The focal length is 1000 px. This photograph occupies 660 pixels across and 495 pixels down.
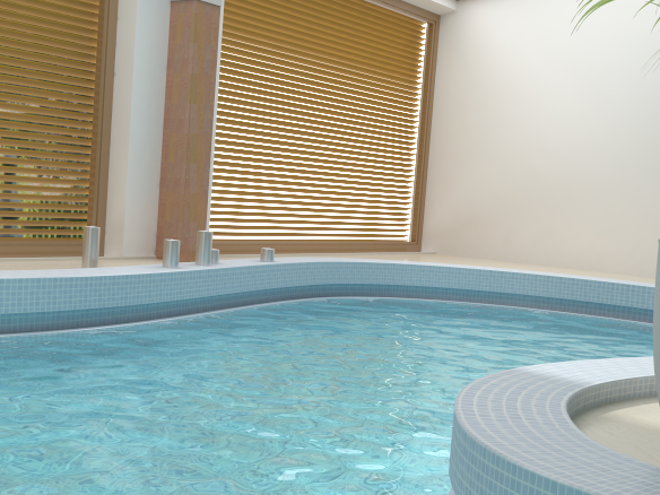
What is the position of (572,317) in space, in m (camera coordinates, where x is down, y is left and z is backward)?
(0.62, -2.17, -8.93)

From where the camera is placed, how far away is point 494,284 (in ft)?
30.8

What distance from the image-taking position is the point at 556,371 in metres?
3.85

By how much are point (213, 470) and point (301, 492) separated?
35cm

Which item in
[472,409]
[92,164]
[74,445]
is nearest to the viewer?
[472,409]

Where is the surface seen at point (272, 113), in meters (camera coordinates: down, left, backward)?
(-1.40, 0.60, -10.54)

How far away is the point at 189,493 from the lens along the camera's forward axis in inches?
122

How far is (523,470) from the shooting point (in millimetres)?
2418

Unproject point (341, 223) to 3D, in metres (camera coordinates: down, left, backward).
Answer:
(-0.28, -0.14, -11.80)

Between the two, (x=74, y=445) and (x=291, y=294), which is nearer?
(x=74, y=445)

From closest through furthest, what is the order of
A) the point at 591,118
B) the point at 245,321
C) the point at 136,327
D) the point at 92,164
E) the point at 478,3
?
1. the point at 136,327
2. the point at 245,321
3. the point at 92,164
4. the point at 591,118
5. the point at 478,3

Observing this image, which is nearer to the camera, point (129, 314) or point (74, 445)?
point (74, 445)

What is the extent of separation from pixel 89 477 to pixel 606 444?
63.9 inches

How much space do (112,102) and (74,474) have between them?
18.6ft

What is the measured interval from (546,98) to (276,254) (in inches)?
160

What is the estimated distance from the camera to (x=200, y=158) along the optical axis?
8.62 metres

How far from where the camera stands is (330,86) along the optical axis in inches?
447

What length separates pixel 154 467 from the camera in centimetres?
335

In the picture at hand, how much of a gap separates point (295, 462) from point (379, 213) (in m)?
9.02

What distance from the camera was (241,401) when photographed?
446 cm

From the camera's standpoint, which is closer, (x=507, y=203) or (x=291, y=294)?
(x=291, y=294)

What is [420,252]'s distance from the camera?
40.7ft

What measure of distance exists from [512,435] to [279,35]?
8387 mm
